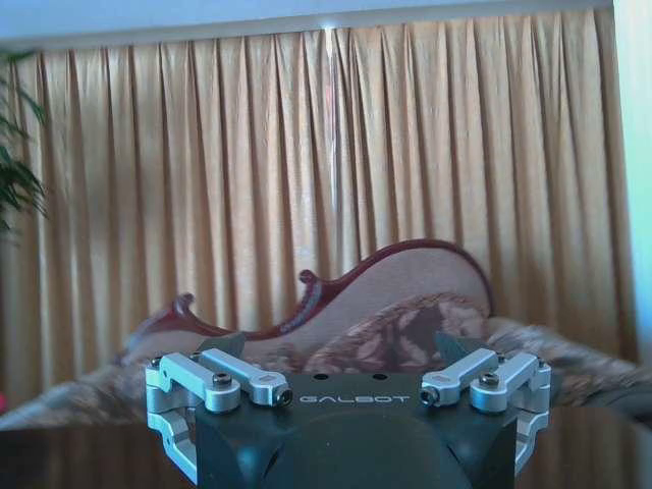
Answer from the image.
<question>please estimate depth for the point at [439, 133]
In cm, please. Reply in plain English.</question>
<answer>In this image, the depth of the point at [439, 133] is roughly 235.3 centimetres.</answer>
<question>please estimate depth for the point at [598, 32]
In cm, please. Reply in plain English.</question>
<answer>In this image, the depth of the point at [598, 32] is roughly 231.3 centimetres.</answer>
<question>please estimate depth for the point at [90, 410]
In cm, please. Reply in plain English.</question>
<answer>In this image, the depth of the point at [90, 410] is roughly 138.8 centimetres.</answer>
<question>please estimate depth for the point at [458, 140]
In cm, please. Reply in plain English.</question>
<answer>In this image, the depth of the point at [458, 140] is roughly 234.6 centimetres.</answer>
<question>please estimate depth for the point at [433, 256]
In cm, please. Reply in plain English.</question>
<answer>In this image, the depth of the point at [433, 256] is roughly 174.7 centimetres.</answer>
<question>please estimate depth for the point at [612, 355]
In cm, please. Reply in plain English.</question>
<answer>In this image, the depth of the point at [612, 355] is roughly 223.0 centimetres.</answer>
